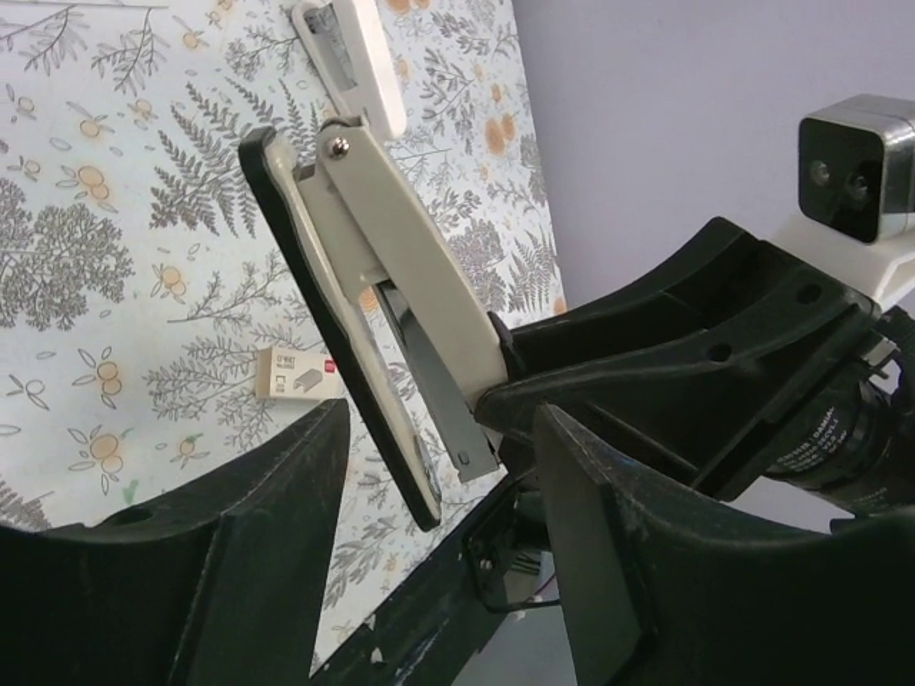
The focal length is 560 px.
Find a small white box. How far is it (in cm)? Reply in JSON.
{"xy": [293, 375], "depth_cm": 34.8}
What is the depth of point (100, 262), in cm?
27.4
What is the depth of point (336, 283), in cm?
16.7
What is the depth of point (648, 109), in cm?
66.5
